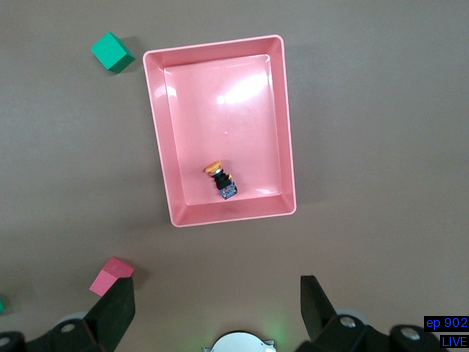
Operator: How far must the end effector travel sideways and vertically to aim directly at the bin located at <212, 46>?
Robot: 2.6 centimeters to the left, 24.7 centimeters up
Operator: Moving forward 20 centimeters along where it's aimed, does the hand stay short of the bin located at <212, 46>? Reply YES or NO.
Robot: YES
